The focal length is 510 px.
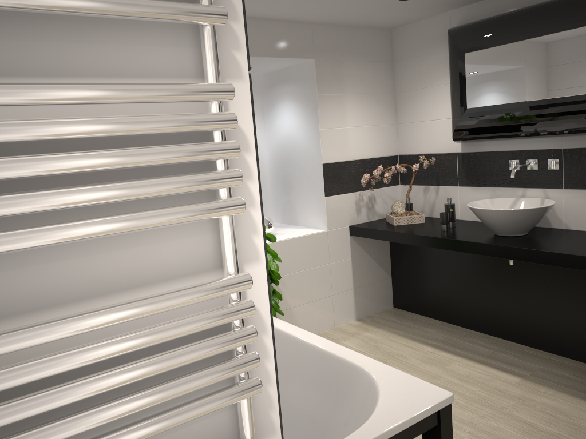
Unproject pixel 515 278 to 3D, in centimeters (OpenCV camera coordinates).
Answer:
(161, 55, 366)

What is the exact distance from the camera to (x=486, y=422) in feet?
9.05

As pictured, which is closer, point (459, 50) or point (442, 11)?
point (459, 50)

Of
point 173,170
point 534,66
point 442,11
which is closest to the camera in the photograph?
point 173,170

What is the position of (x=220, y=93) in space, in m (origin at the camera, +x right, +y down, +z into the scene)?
(-0.09, -0.13, 0.60)

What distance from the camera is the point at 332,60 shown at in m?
4.18

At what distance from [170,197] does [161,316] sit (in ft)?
0.48

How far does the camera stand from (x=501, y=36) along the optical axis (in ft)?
11.3

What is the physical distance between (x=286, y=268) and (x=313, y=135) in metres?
1.12

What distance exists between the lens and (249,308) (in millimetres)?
632

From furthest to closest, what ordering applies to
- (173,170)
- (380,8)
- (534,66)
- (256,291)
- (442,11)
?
(442,11) → (380,8) → (534,66) → (256,291) → (173,170)

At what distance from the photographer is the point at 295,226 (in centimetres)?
455

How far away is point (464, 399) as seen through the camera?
3.01 metres

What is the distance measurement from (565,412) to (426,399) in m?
1.55

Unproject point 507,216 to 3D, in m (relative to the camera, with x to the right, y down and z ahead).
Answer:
(1.39, 0.09, 3.27)

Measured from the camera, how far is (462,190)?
13.6 feet

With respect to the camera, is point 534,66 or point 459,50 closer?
point 534,66

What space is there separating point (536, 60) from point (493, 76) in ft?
1.04

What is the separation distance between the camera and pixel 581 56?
3.03 metres

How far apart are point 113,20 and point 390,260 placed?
4319 millimetres

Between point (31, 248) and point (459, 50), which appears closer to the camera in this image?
point (31, 248)

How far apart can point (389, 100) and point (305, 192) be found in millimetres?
1139

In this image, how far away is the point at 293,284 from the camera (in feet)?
13.3
